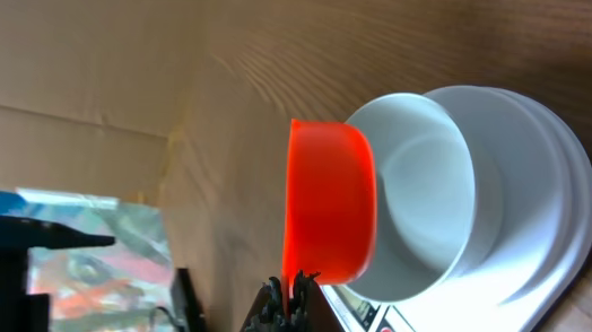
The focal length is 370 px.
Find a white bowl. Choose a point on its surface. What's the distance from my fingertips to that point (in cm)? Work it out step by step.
Where the fingertips would meet: at (278, 315), depth ~ 9.5 cm
White bowl: at (436, 173), depth ~ 22.9 cm
Ahead = object depth - fingertip depth = 22.9 - 9.5 = 13.4 cm
Right of the fingertips ~ 9.9 cm
Down from the fingertips ~ -4.0 cm
Distance = sqrt(ahead**2 + right**2 + down**2) = sqrt(13.4**2 + 9.9**2 + (-4.0)**2) = 17.1 cm
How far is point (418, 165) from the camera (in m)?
0.241
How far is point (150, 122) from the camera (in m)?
0.938
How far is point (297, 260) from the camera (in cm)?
11.4
